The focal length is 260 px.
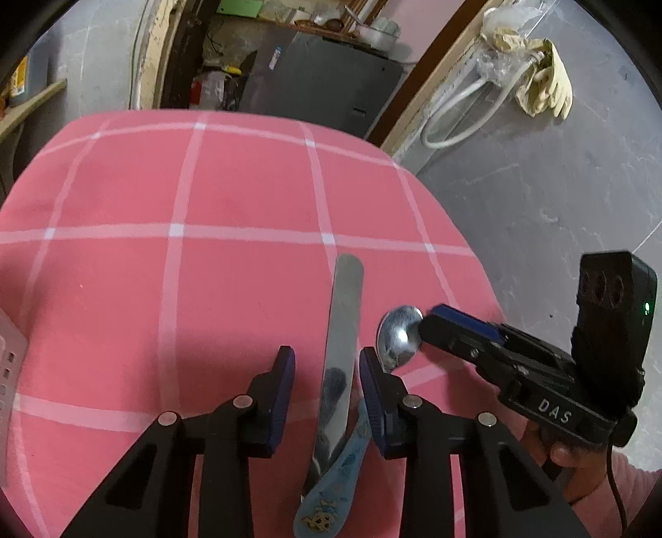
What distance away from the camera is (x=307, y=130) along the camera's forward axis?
0.221 m

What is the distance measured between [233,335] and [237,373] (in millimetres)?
20

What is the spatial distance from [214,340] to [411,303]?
0.133 meters

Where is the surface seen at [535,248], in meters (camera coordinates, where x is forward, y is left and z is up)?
(0.453, -0.498, 0.096)

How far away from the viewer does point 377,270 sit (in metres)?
0.184

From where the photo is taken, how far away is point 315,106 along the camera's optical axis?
818 millimetres

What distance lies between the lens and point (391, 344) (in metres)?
0.150

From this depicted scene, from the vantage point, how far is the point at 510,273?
0.522m

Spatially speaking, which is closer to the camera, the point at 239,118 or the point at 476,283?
the point at 239,118

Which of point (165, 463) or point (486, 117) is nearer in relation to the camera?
point (165, 463)

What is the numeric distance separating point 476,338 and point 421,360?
0.039m

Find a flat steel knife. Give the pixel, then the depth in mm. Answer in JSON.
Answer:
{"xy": [343, 327], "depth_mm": 150}

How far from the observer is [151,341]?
10.0 cm

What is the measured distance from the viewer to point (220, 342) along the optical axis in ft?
0.381

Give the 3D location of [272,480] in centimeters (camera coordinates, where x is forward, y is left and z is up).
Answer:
(9.1, 2.5, -8.8)

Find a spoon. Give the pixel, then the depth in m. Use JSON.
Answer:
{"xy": [399, 337], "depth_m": 0.153}

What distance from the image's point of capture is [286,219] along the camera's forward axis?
0.550 feet

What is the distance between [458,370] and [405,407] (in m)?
0.102

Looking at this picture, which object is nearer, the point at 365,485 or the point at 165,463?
the point at 165,463

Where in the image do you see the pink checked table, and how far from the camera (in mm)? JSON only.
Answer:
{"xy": [124, 198], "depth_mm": 120}
